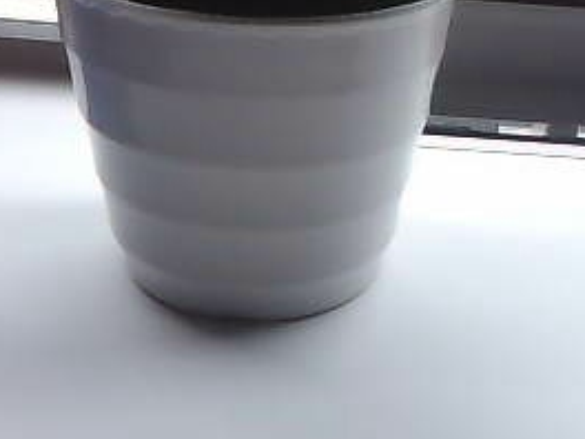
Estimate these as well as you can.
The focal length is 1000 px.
1. What's the camera depth reading for the point at (x=111, y=216)? Give it in m.
0.411
2. Depth estimate for the point at (x=211, y=5), please. Give it in m.
0.398
3. Camera distance of the point at (x=140, y=25)? Give it in m.
0.336
